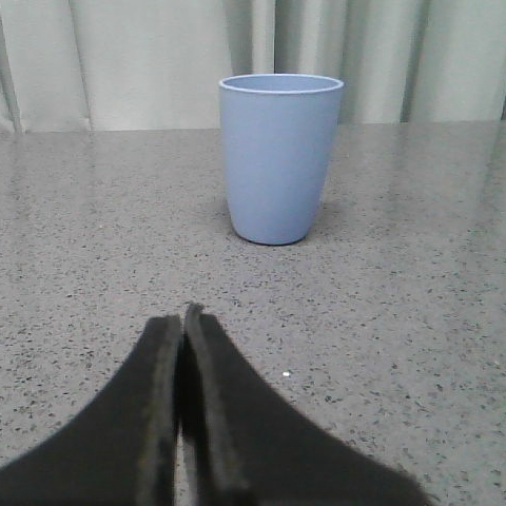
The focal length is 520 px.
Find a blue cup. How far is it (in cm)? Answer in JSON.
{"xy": [277, 158], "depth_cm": 31.8}
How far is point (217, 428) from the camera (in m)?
0.07
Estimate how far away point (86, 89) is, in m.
0.64
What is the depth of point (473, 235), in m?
0.36
